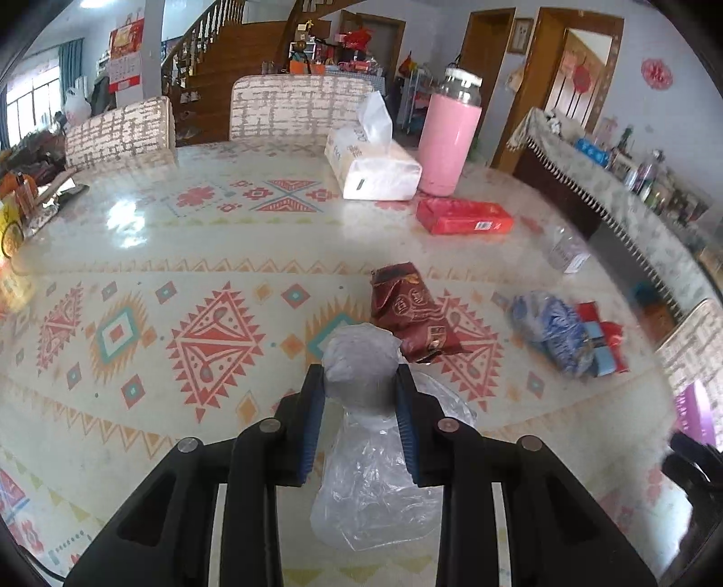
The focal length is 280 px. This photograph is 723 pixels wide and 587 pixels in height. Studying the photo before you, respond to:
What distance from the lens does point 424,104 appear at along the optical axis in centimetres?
303.9

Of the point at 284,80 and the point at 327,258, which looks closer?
the point at 327,258

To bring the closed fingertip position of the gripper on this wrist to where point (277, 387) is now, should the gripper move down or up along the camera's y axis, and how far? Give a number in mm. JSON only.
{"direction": "down", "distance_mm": 20}

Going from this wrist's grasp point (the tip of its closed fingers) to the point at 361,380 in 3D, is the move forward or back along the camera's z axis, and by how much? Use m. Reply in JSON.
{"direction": "back", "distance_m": 0.025}

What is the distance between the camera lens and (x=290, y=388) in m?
0.164

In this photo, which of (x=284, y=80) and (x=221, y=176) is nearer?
(x=221, y=176)

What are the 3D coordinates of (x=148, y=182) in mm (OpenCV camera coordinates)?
(-336, -188, 316)

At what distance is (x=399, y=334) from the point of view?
0.561 feet

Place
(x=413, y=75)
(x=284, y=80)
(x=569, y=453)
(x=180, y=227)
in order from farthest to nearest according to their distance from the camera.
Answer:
1. (x=413, y=75)
2. (x=284, y=80)
3. (x=180, y=227)
4. (x=569, y=453)

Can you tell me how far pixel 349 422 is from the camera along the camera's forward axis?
127 mm

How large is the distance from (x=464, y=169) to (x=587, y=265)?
11.93 inches

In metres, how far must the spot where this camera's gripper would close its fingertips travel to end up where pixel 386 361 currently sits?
0.023

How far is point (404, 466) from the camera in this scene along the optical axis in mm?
118

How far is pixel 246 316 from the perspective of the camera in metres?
0.193

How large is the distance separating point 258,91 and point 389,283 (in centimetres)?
76.7

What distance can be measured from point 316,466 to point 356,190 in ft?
0.929

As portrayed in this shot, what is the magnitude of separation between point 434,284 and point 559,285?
189mm

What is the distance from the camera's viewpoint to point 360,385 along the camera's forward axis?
105 millimetres

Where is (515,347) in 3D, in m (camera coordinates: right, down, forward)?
(0.134, 0.041, 0.210)

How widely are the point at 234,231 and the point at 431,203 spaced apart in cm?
21.7

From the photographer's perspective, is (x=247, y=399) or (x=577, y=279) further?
(x=577, y=279)

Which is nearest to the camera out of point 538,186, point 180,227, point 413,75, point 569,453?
point 569,453

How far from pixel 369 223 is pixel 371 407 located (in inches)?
8.82

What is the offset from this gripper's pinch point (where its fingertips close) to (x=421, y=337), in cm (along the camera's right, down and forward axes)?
(3.8, -1.1, 3.9)

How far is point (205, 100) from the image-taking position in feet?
7.017

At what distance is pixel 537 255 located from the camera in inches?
12.51

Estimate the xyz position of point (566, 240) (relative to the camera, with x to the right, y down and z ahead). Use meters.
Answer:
(0.280, -0.081, 0.294)
